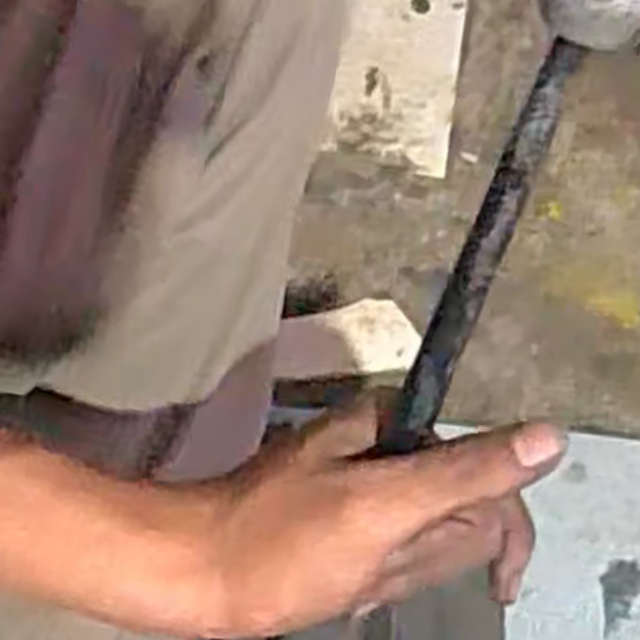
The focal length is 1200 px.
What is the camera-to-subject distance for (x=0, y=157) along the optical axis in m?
0.378

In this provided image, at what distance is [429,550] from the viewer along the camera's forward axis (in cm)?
35.7

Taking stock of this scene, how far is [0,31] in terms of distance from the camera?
363mm

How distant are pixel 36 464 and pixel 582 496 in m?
0.436

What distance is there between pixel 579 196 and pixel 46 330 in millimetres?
465

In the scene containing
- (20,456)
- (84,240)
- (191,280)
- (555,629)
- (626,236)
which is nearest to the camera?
(20,456)

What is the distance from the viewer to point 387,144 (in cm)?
79.1

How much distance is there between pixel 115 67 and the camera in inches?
14.34

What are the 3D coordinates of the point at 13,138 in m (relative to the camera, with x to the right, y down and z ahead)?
(-0.094, -0.056, 0.375)

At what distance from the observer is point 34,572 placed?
34.6 cm

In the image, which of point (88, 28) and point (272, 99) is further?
point (272, 99)

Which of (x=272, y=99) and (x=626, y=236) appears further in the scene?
(x=626, y=236)

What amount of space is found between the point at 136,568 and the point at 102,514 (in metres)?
0.018

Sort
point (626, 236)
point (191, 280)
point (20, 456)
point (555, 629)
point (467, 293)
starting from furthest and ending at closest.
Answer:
point (626, 236) → point (555, 629) → point (191, 280) → point (20, 456) → point (467, 293)

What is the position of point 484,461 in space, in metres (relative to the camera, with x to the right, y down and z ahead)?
(0.046, 0.039, 0.335)

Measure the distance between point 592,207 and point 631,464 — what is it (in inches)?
6.81

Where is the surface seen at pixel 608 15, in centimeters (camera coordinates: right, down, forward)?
(6.0, -6.4, 24.7)

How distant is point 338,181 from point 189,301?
1.110ft

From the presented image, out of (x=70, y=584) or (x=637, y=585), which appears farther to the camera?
(x=637, y=585)

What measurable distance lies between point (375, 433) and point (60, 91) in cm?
14.1

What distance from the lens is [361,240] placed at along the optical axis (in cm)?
77.4

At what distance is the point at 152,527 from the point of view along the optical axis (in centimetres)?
34.4

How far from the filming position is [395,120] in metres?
0.799
